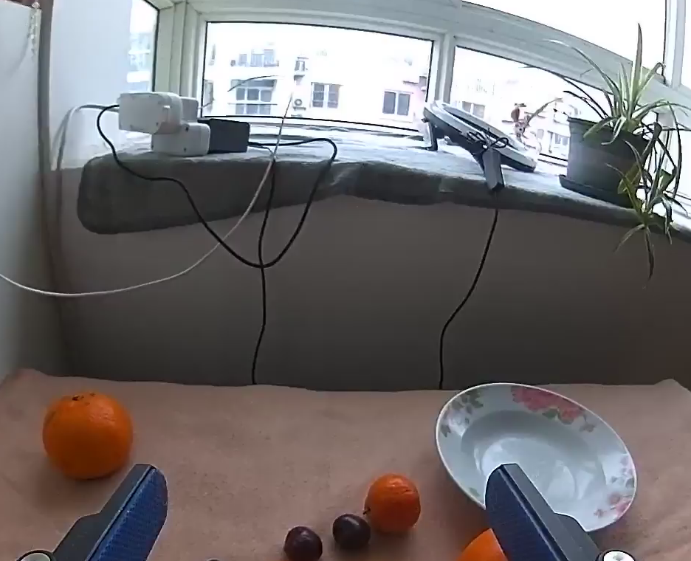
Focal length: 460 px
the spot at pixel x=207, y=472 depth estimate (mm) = 305
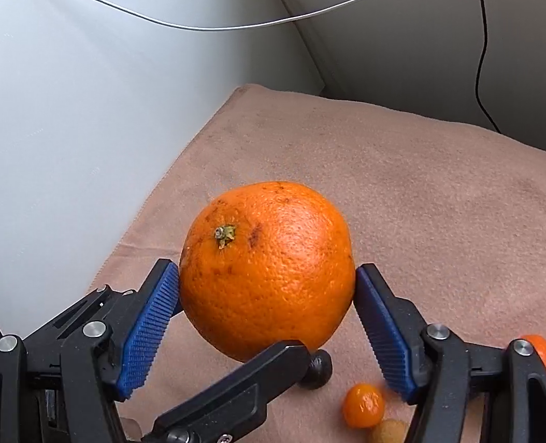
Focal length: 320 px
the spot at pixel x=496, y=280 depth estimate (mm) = 162
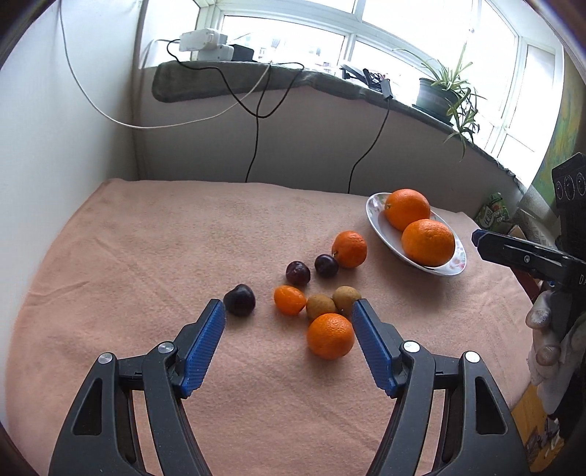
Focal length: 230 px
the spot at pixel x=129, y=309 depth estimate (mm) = 156
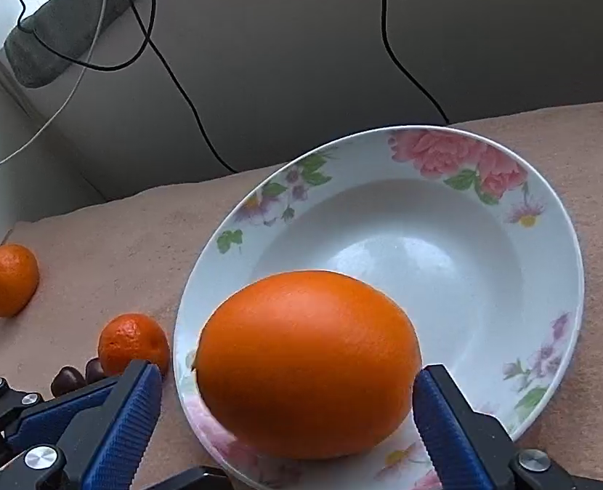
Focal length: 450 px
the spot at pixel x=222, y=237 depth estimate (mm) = 237
